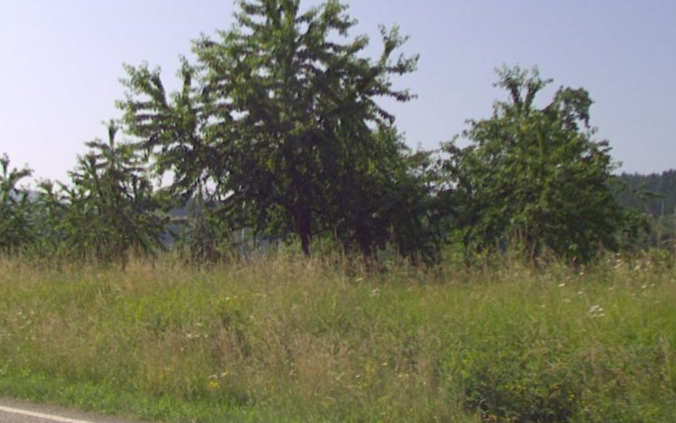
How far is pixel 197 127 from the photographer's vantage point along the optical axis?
66.6 ft

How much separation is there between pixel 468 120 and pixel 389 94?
2005mm

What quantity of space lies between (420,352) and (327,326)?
4.17 ft

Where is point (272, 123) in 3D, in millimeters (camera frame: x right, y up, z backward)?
(-1566, 2005, -20112)

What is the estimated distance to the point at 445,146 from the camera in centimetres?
2074

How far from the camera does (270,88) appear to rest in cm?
1992

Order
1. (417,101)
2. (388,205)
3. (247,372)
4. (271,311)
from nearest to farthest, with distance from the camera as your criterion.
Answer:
(247,372)
(271,311)
(388,205)
(417,101)

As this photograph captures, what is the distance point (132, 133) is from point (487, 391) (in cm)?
1330

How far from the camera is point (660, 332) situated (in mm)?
8397

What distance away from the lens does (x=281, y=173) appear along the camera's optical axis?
67.9 ft

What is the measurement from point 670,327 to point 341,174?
1143cm

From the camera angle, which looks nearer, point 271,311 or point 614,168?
point 271,311

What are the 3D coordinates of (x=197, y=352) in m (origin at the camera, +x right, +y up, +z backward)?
(-1.73, -1.68, -10.39)

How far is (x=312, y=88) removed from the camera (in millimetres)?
22281

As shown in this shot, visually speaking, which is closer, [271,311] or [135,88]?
[271,311]

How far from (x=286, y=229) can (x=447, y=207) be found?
5335 mm

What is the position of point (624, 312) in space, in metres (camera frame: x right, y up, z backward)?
(3.02, -1.06, -9.73)

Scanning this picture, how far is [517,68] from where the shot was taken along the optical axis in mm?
19639

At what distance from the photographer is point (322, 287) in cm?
1198

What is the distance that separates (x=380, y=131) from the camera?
80.7ft

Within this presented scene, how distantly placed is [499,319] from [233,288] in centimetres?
481

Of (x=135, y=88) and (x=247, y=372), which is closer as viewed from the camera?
(x=247, y=372)

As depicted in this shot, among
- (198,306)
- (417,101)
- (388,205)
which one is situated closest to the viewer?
(198,306)
